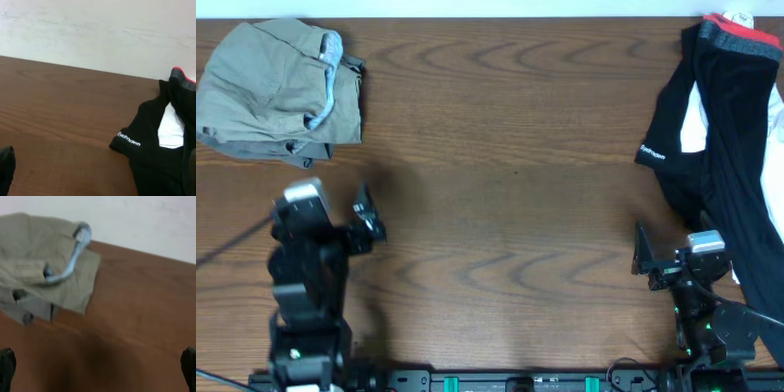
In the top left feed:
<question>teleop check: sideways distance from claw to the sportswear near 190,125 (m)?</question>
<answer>right 0.174 m</answer>
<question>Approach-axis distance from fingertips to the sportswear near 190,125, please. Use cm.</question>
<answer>approximately 22.2 cm</answer>
